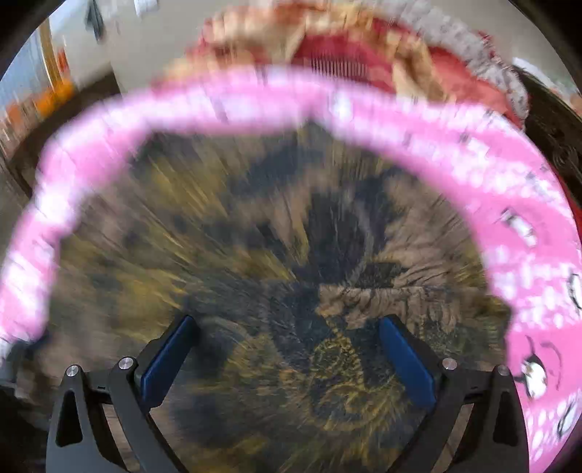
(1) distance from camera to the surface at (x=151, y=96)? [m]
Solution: In camera coordinates, the surface at (x=151, y=96) has a depth of 0.268 m.
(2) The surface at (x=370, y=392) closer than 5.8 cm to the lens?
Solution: No
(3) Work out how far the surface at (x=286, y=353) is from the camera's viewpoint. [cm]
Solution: The range from the camera to the surface at (x=286, y=353) is 11.2 cm.
